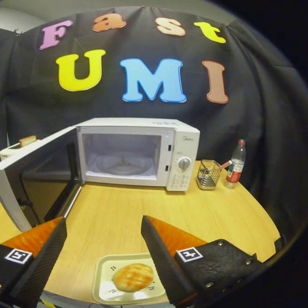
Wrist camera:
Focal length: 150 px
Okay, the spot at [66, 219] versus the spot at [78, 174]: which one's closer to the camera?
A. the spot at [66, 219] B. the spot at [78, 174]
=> A
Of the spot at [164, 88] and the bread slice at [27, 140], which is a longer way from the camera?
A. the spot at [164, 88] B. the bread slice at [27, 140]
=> A
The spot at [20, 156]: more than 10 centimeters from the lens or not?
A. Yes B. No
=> A
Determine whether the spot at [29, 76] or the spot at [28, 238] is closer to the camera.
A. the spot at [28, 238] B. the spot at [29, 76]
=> A
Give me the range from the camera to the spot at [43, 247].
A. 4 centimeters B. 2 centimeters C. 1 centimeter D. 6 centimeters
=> D
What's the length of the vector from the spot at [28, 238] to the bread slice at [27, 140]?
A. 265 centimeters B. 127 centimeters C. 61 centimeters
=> C
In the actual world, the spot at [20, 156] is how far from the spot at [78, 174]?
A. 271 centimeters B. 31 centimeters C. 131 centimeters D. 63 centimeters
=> B
